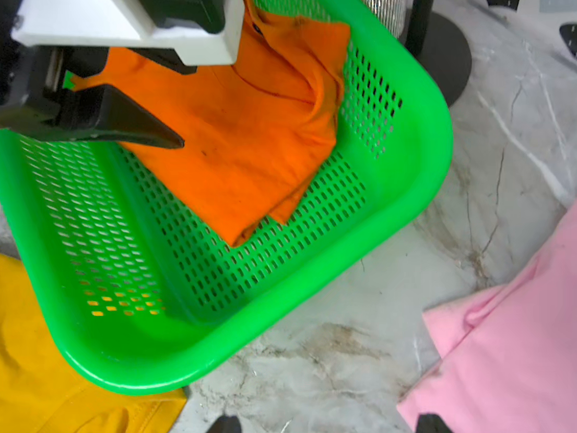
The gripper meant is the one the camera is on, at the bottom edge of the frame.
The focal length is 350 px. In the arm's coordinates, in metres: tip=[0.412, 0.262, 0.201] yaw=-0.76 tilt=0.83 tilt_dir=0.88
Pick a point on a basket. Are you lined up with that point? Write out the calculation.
Basket: at (140, 371)
Where the gripper would land if lowered straight down: (349, 396)
Gap right in the image ≈ -0.109 m
Gap up in the image ≈ 0.014 m
Image right, in the arm's axes = (cos(yaw), sin(yaw)) = (cos(-0.76), sin(-0.76)) = (0.725, -0.689)
Image up, in the arm's axes = (-sin(yaw), cos(yaw)) = (0.689, 0.725)
Move = gap right × image right + gap up × image up = -0.109 × (0.725, -0.689) + 0.014 × (0.689, 0.725) = (-0.069, 0.085) m
Goal = tip + move = (0.412, 0.262) + (-0.069, 0.085) = (0.343, 0.347) m
Length of the move = √((-0.069)² + 0.085²) = 0.109 m
Lined up (within 0.02 m)? 0.109 ≥ 0.02, so no
